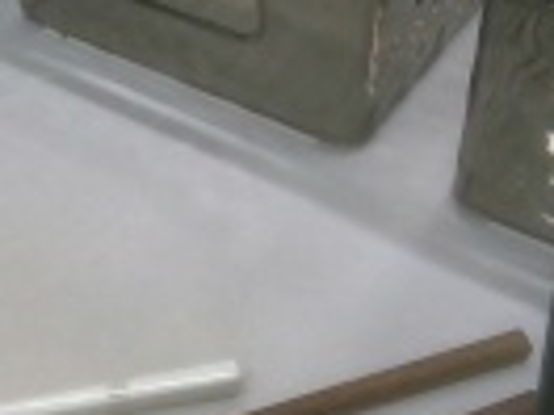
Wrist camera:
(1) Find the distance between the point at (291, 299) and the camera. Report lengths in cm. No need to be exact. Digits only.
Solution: 26
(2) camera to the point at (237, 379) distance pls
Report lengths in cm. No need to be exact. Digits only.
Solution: 24
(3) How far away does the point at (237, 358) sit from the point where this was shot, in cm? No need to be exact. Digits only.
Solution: 25
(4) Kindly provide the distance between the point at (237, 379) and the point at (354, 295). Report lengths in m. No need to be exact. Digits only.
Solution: 0.04
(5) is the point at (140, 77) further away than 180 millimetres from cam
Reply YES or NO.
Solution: YES
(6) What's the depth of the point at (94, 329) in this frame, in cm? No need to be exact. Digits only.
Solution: 25
